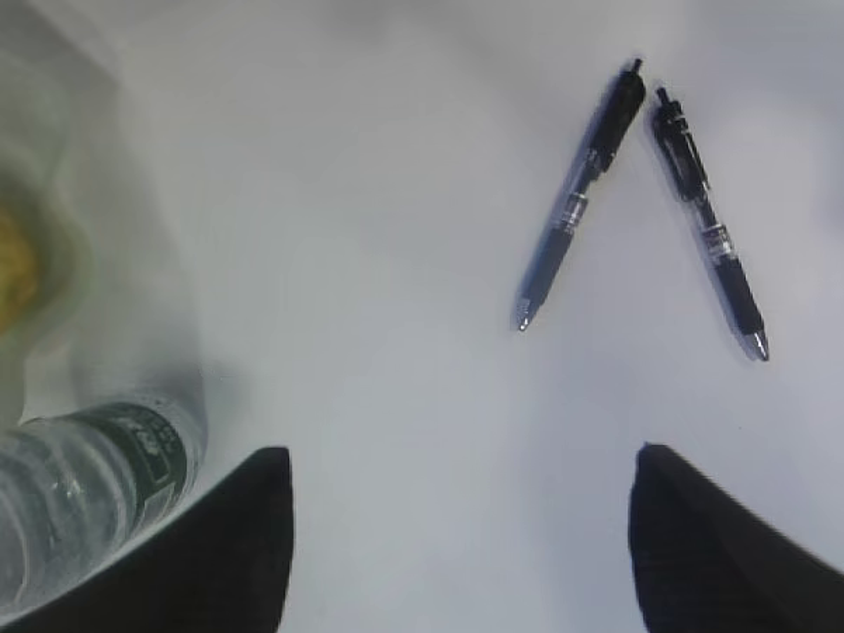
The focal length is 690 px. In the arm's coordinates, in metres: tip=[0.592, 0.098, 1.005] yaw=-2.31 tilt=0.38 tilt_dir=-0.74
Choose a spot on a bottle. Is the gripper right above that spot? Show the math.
Bottle: pixel (91, 476)
Where the gripper would land: (455, 384)
Gap right in the picture ≈ -0.125 m
Gap up in the picture ≈ -0.023 m
Picture right, in the arm's axes = (cos(yaw), sin(yaw)) = (cos(-2.31), sin(-2.31)) = (-0.674, -0.739)
Picture up, in the arm's axes = (-sin(yaw), cos(yaw)) = (0.739, -0.674)
Move = gap right * picture right + gap up * picture up = -0.125 * (-0.674, -0.739) + (-0.023) * (0.739, -0.674) = (0.067, 0.108) m
New position = tip + move = (0.592, 0.098) + (0.067, 0.108) = (0.659, 0.206) m
Distance to move = sqrt(0.067^2 + 0.108^2) = 0.127 m
Lined up (within 0.02 m)? 0.127 >= 0.02, so no
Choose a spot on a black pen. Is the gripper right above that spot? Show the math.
Black pen: pixel (669, 125)
Where the gripper would land: (455, 384)
Gap right in the picture ≈ 0.104 m
Gap up in the picture ≈ 0.129 m
Picture right, in the arm's axes = (cos(yaw), sin(yaw)) = (cos(-2.31), sin(-2.31)) = (-0.674, -0.739)
Picture up, in the arm's axes = (-sin(yaw), cos(yaw)) = (0.739, -0.674)
Move = gap right * picture right + gap up * picture up = 0.104 * (-0.674, -0.739) + 0.129 * (0.739, -0.674) = (0.025, -0.164) m
New position = tip + move = (0.592, 0.098) + (0.025, -0.164) = (0.617, -0.066) m
Distance to move = sqrt(0.025^2 + (-0.164)^2) = 0.166 m
Lined up (within 0.02 m)? 0.166 >= 0.02, so no
